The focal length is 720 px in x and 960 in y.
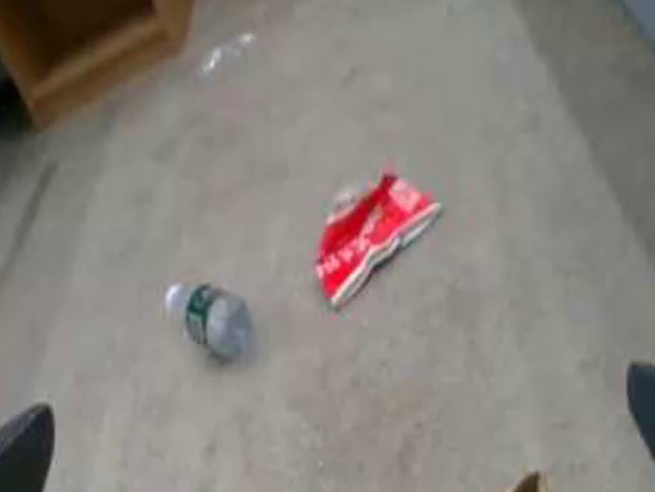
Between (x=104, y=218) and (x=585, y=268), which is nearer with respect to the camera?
(x=585, y=268)

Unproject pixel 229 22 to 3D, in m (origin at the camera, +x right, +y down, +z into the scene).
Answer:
(-0.229, -0.383, 1.697)

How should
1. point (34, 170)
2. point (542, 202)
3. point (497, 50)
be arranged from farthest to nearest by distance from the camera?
point (34, 170) > point (497, 50) > point (542, 202)

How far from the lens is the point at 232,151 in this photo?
1261 mm

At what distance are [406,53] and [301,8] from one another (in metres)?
0.41

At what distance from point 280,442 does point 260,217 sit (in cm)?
37.3

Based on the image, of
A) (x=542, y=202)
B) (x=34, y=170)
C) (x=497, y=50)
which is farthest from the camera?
(x=34, y=170)

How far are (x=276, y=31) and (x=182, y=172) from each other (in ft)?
1.25

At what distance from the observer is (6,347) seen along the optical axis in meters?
1.13

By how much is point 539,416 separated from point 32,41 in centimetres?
157.2

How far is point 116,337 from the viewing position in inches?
40.29

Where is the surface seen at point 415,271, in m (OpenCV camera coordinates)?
(0.101, 0.024, 0.853)

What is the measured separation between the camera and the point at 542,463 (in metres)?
0.62

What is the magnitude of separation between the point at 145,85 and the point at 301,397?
102.6 cm

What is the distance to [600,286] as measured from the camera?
0.73m

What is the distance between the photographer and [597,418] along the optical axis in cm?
62.8

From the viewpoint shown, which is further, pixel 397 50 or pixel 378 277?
pixel 397 50

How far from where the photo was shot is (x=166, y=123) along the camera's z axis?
1.46 meters

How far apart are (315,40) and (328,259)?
0.61 meters

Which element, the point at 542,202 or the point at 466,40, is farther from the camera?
the point at 466,40

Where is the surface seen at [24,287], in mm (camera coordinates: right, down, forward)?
(-536, 56, 1250)

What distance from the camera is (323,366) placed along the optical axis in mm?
807

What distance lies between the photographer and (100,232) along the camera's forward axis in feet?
4.15
